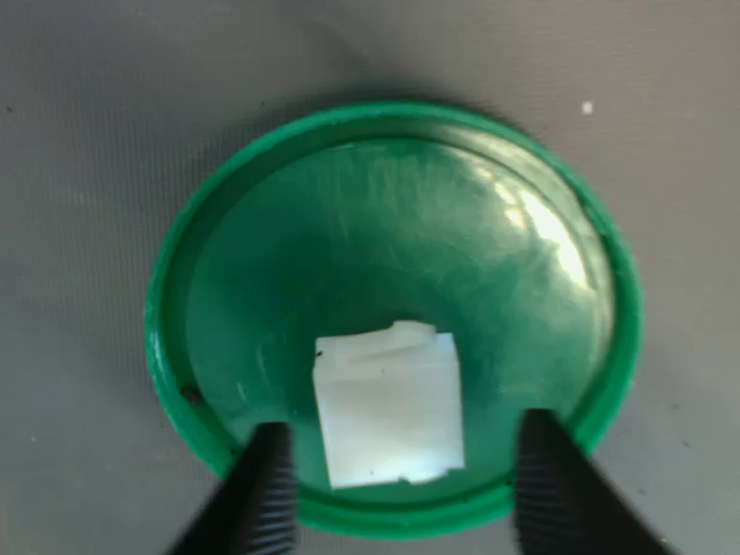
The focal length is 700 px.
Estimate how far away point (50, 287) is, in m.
0.129
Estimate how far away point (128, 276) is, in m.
0.128
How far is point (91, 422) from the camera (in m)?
0.142
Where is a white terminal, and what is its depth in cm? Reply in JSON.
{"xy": [391, 404], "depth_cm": 12.6}
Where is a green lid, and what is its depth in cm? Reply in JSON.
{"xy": [393, 219], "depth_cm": 12.1}
